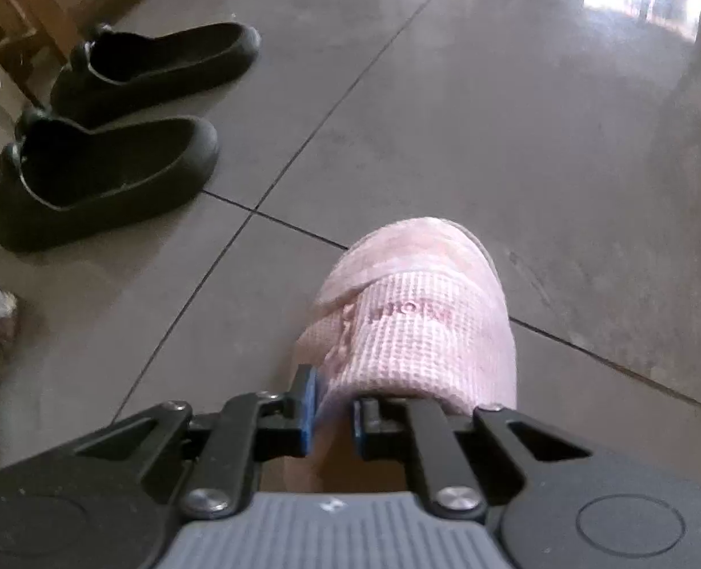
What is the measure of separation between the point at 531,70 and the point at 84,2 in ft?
1.735

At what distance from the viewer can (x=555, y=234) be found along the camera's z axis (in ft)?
0.676

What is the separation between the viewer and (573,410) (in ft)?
0.551

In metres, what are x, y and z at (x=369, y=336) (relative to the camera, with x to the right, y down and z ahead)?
(0.005, 0.014, 0.118)

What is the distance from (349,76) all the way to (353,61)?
0.021m

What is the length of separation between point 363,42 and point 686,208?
0.274 m

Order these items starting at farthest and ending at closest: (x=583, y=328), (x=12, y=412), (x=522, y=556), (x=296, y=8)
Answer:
(x=296, y=8), (x=12, y=412), (x=583, y=328), (x=522, y=556)

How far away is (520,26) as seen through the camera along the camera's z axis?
0.944 feet

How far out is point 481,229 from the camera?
0.216 metres

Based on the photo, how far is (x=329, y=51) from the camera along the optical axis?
0.314m

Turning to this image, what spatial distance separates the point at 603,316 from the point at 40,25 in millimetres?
624

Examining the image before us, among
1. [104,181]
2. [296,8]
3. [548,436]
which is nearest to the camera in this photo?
[548,436]

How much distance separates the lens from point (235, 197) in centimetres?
26.1

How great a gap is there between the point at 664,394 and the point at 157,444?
0.210m

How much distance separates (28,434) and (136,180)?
7.87 inches

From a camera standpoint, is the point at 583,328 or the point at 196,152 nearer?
the point at 583,328

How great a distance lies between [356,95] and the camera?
0.923ft

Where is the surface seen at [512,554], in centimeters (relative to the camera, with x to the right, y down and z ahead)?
(2.2, 3.6, 4.5)

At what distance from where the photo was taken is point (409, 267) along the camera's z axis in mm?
138

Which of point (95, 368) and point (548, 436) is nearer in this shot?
point (548, 436)

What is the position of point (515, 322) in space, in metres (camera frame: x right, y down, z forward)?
(0.079, 0.018, 0.193)

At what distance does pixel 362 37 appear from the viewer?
1.032ft

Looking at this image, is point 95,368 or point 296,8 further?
point 296,8
